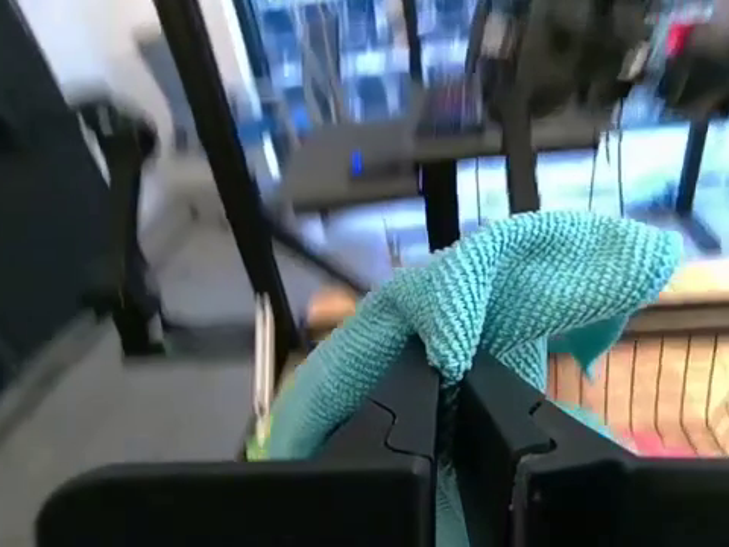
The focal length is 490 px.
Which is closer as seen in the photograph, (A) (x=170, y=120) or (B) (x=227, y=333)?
(B) (x=227, y=333)

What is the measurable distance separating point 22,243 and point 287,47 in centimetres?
202.9

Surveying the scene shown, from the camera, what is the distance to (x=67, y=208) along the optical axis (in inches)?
95.07

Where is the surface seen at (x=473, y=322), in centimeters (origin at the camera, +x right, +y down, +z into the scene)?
(2.1, 0.9, 9.3)

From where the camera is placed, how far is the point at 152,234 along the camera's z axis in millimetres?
3462

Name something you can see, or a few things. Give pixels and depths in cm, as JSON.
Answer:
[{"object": "teal towel", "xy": [491, 325], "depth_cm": 10.3}]

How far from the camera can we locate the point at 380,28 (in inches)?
119.67

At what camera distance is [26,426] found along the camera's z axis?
2.076m

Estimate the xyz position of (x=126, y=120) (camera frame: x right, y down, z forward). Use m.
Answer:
(-0.327, -0.211, 0.702)

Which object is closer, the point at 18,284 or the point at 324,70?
the point at 18,284

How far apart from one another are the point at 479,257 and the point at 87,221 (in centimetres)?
279.4

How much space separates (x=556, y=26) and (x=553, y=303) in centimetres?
25.2

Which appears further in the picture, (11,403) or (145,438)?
(11,403)

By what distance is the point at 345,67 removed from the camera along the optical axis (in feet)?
10.588

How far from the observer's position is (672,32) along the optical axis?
0.288 meters

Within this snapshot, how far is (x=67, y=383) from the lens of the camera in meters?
2.258

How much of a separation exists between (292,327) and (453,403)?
664mm

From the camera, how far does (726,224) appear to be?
2.329 m
